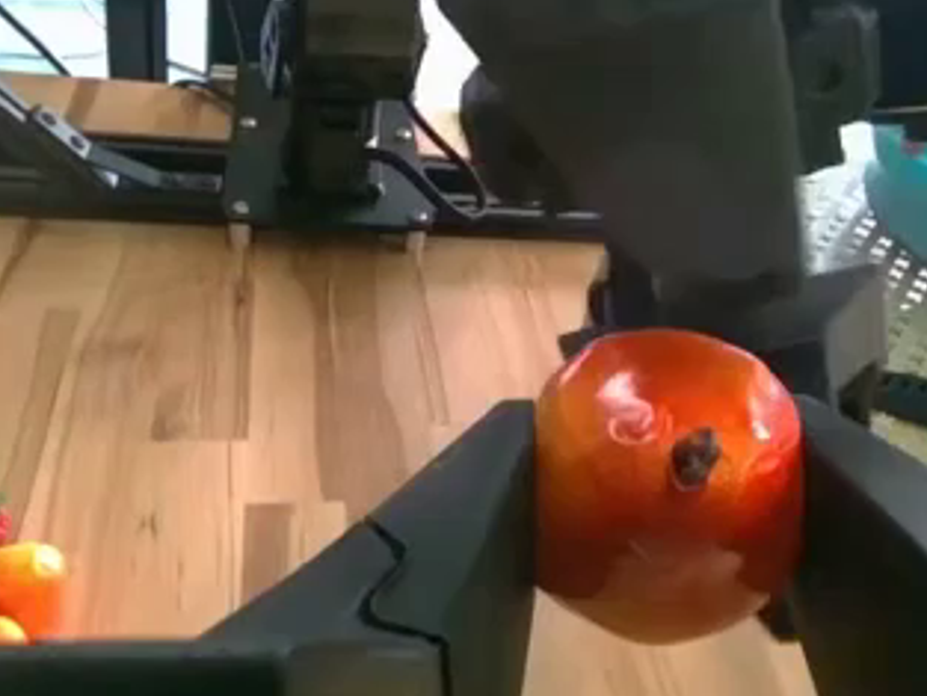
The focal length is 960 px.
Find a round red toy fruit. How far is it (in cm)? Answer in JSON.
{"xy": [664, 410], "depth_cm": 8.8}
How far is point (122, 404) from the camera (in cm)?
45.9
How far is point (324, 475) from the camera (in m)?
0.451
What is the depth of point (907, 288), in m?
0.399
